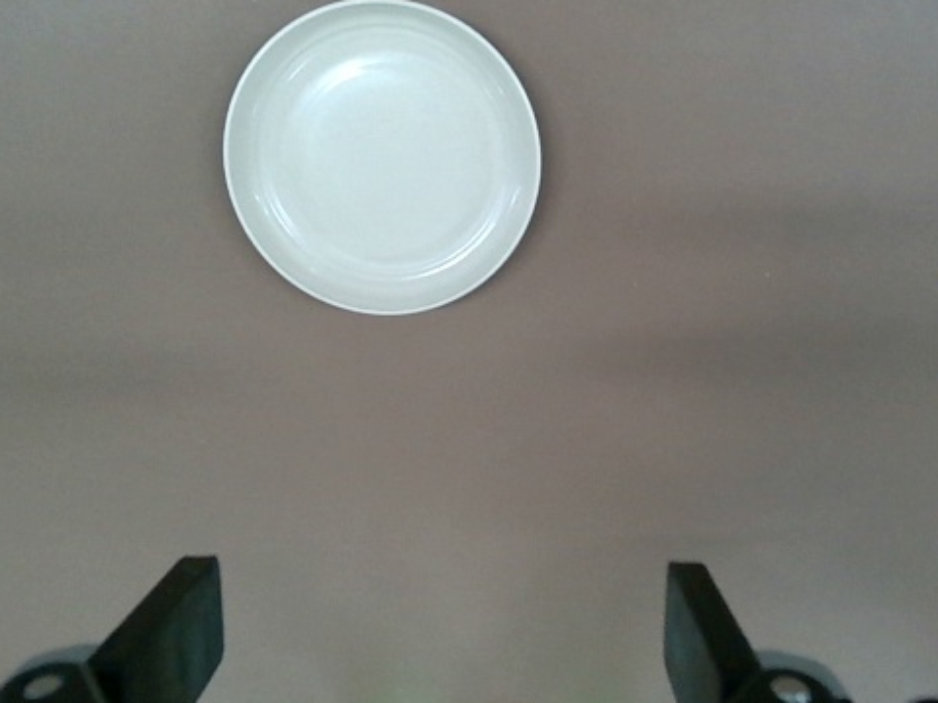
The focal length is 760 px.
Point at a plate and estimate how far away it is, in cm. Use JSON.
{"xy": [384, 132], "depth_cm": 49.0}
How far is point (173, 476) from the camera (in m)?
0.573
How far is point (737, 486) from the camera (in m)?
0.589
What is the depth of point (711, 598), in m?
0.131
